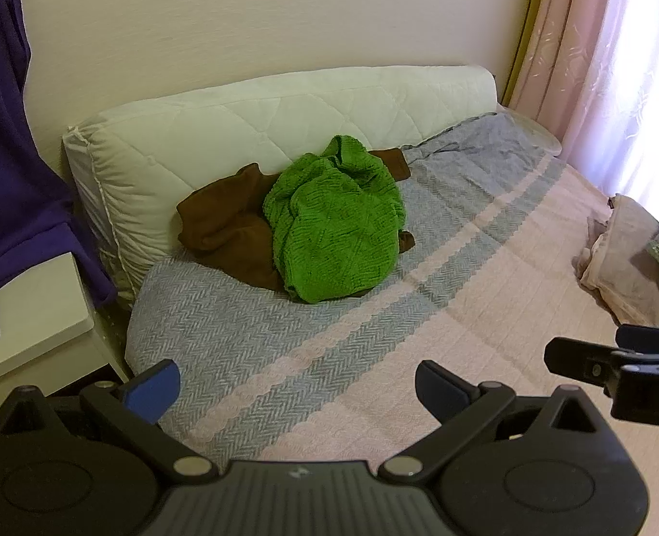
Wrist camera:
what depth is the bedspread near [405, 317] at
Measure in millimetres. Answer in a sentence. Write "absent" for anything that's not in the picture. The bedspread near [405, 317] lies at roughly 616 mm from the camera.
Estimate how far the surface at [268, 278] lies from the long white quilted bolster near [259, 109] in the physical scene. Measure in millimetres. Answer in a sentence. Write "absent" for anything that's not in the picture. The straight-line distance between the long white quilted bolster near [259, 109] and the surface at [268, 278] is 329 mm.
Find a brown garment and give the pixel. Write "absent" for anything that's not in the picture. [225, 226]
What's the spatial distance between the crumpled green knitted sweater near [334, 221] and the surface at [475, 354] (millimetres)? Answer in a sentence. Write "absent" for anything that's not in the picture. The segment joining the crumpled green knitted sweater near [334, 221] and the surface at [475, 354] has a length of 344 mm.
